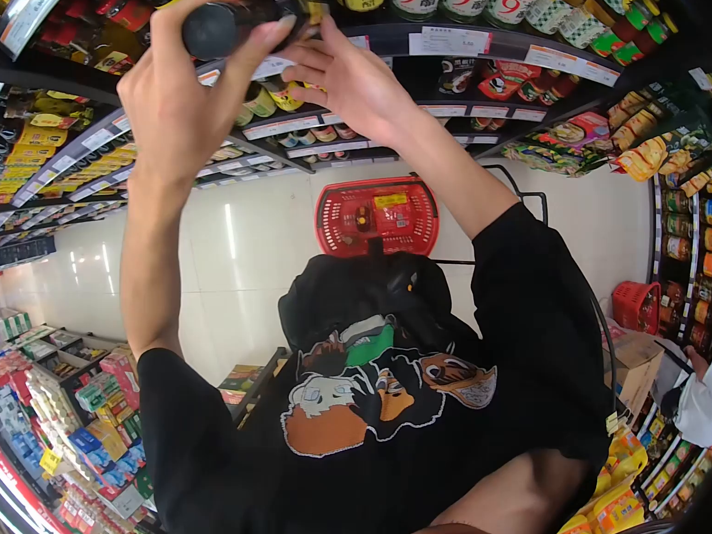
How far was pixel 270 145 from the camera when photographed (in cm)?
80.9

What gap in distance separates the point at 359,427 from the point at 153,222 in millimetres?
243

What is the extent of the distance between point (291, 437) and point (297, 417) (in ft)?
0.085

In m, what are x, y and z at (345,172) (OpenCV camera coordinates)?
(-0.047, -0.447, 1.288)

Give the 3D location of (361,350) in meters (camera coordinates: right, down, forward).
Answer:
(0.008, 0.104, 0.344)

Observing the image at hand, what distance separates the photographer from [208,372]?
4.667 ft

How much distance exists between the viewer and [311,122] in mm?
588

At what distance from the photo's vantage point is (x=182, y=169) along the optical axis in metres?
0.157

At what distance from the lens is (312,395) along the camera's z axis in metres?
0.275

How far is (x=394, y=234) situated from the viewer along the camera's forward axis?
1285mm

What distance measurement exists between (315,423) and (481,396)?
166 millimetres

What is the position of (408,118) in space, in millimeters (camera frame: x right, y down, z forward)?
(53, -141, 242)

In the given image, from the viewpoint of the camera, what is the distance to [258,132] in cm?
59.1

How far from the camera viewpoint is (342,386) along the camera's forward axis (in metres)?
0.286

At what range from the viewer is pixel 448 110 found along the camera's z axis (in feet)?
1.809
